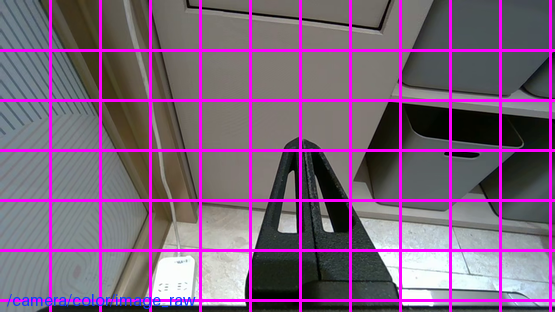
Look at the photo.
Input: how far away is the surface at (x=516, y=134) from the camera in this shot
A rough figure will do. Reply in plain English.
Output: The surface at (x=516, y=134) lies at roughly 646 millimeters from the camera.
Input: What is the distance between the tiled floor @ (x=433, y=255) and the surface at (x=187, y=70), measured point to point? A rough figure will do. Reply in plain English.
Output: From the tiled floor @ (x=433, y=255) to the surface at (x=187, y=70) it is 804 millimeters.
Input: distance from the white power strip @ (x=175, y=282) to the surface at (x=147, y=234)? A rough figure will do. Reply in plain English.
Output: The direct distance between the white power strip @ (x=175, y=282) and the surface at (x=147, y=234) works out to 139 millimeters.
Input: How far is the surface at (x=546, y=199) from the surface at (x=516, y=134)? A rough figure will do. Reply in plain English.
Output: The surface at (x=546, y=199) and the surface at (x=516, y=134) are 238 millimeters apart.
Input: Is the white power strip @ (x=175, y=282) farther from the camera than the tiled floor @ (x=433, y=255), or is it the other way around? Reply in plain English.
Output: Of the white power strip @ (x=175, y=282) and the tiled floor @ (x=433, y=255), the more remote from the camera is the tiled floor.
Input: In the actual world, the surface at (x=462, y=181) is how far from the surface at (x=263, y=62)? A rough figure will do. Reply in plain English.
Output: The distance separating the surface at (x=462, y=181) and the surface at (x=263, y=62) is roughly 601 millimeters.
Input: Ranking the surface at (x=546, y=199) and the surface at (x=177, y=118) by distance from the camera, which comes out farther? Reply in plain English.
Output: In terms of distance to the camera, between the surface at (x=546, y=199) and the surface at (x=177, y=118) the larger belongs to the surface at (x=546, y=199).
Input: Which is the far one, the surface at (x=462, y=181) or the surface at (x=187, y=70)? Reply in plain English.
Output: Comparing the surface at (x=187, y=70) and the surface at (x=462, y=181), the more distant object is the surface at (x=462, y=181).
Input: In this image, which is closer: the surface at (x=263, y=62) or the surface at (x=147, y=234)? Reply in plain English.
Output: Of the surface at (x=263, y=62) and the surface at (x=147, y=234), nearest the camera position is the surface at (x=263, y=62).
